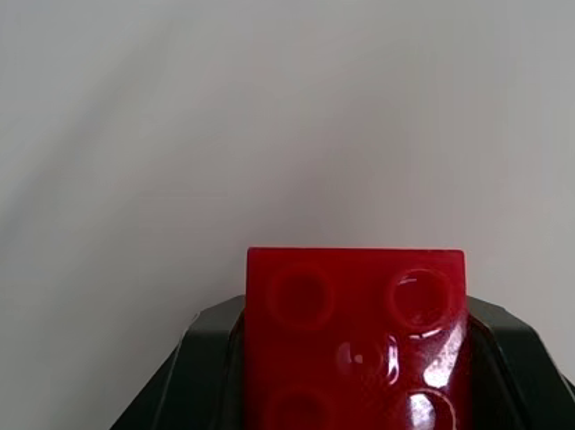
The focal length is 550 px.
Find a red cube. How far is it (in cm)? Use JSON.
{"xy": [359, 391], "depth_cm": 7.4}
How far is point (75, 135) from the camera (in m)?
0.123
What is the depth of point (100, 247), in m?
0.114
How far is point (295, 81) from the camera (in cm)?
13.0
